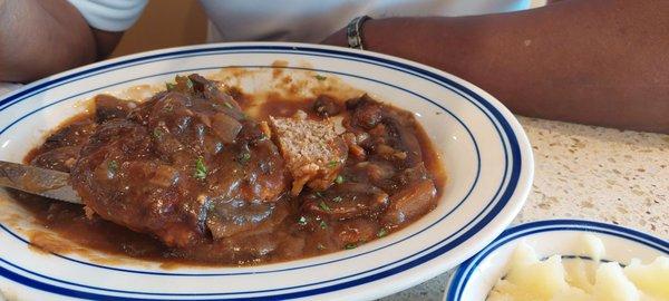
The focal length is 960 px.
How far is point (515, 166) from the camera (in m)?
0.541
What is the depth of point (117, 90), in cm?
67.8
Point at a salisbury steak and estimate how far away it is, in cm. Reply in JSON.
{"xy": [181, 166], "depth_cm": 52.6}
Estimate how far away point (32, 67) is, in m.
0.727
